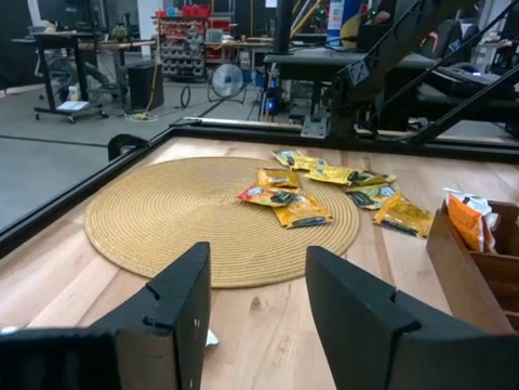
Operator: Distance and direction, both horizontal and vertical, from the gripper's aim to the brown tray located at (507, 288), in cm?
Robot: right by 23.5 centimetres, down by 12.5 centimetres
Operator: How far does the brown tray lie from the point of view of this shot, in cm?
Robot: 30.7 centimetres
